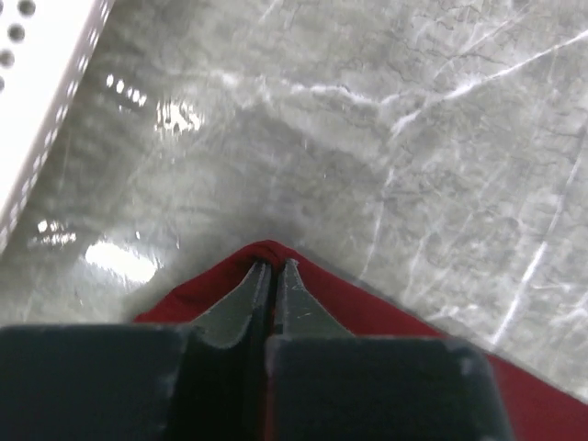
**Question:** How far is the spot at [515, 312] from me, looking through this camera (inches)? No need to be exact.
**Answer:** 10

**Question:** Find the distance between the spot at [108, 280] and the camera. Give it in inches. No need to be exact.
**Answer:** 8

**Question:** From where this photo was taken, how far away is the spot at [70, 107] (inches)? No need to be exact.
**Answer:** 7

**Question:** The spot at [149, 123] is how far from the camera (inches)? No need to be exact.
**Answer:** 7

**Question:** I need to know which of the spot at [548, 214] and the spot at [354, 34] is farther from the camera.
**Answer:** spot at [548, 214]

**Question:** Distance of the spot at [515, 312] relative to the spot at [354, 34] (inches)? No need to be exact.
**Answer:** 9

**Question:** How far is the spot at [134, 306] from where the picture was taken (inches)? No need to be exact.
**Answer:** 8

